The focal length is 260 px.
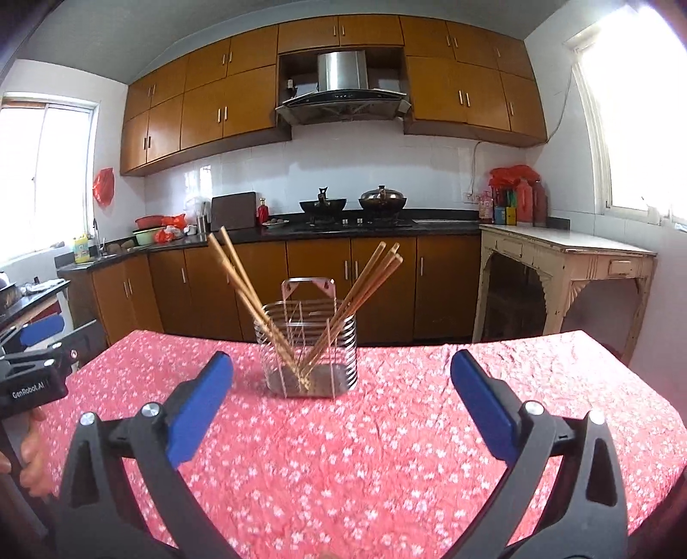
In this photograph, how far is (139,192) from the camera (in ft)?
6.479

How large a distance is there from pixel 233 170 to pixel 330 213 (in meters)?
1.031

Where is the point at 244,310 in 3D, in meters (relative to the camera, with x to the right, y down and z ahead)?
(-0.645, 0.198, 1.657)

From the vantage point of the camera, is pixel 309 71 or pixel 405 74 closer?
pixel 405 74

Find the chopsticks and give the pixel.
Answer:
(241,275)

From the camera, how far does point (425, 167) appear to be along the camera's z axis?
1853mm

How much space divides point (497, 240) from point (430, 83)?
1155mm

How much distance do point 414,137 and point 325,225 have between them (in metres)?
1.035

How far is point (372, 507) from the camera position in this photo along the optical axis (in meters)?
0.195

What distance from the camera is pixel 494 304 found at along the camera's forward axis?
122.5cm

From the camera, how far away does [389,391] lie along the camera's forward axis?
0.388 metres

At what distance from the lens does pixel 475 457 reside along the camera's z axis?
0.237 metres

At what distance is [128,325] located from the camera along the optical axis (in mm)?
1366

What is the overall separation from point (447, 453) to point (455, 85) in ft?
6.543

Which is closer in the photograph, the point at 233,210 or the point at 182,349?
the point at 182,349

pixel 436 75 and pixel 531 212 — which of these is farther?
pixel 531 212

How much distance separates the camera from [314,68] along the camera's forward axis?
5.253 ft

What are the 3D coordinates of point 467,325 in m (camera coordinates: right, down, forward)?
(0.824, 0.297, 1.591)
